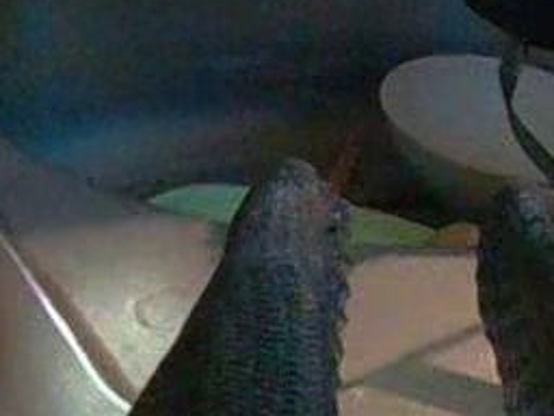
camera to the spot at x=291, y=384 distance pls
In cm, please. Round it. I'd estimate 7 centimetres.
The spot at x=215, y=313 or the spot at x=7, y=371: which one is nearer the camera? The spot at x=215, y=313 is closer to the camera.
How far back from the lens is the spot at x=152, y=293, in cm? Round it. Close to 16 centimetres.
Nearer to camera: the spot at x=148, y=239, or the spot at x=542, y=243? Pretty sure it's the spot at x=542, y=243.
